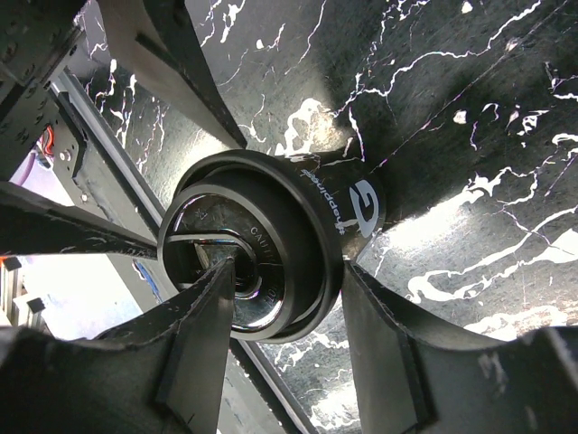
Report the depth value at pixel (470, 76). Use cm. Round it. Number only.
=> 17
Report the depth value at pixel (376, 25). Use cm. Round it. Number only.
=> 19
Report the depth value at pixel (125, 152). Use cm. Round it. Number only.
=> 37
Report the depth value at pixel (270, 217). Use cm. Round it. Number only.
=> 13
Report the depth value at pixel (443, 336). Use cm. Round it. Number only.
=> 7
